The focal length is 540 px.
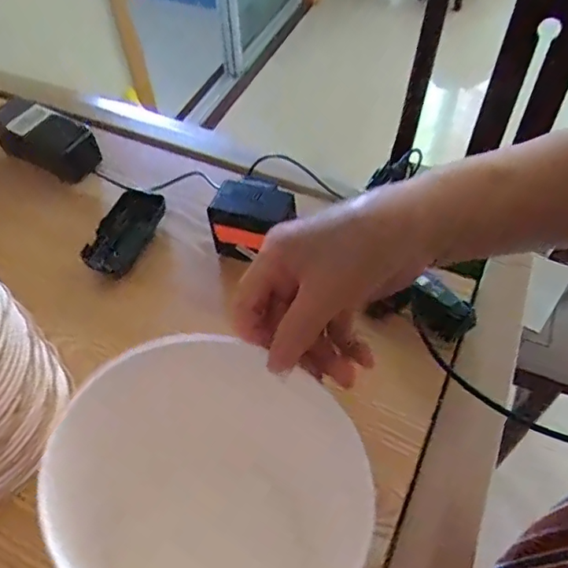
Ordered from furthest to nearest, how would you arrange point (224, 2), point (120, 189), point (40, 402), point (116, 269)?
point (224, 2)
point (120, 189)
point (116, 269)
point (40, 402)

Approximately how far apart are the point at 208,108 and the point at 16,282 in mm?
2068

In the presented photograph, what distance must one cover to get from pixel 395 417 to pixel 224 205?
9.77 inches

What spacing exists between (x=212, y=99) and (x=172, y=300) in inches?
80.68

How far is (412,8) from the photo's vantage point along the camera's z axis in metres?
2.351

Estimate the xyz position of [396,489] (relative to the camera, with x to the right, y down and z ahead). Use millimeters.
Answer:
(90, 166, 437)

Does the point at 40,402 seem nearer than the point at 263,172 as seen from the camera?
Yes

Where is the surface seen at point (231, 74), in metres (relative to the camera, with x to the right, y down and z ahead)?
(-0.220, -0.883, 2.289)

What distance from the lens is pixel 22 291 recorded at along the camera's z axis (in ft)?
1.813

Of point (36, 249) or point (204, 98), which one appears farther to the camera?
point (204, 98)

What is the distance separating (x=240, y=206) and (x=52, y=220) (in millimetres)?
236

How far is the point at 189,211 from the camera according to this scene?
61.7cm

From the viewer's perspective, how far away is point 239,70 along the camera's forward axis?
2254 millimetres

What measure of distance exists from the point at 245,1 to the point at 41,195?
2.021 m

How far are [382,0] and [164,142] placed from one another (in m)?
2.195

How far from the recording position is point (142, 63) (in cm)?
144.5

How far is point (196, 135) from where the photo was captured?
0.730m

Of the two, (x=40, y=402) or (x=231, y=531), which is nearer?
(x=231, y=531)

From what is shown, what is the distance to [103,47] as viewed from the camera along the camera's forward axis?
133.3 cm

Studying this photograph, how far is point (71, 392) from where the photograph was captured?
1.610 ft

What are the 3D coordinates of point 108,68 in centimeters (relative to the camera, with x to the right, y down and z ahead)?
(-43.8, -53.6, 135.3)

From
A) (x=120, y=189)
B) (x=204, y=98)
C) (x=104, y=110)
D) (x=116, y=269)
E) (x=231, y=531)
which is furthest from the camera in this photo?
(x=204, y=98)

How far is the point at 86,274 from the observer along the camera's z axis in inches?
21.98
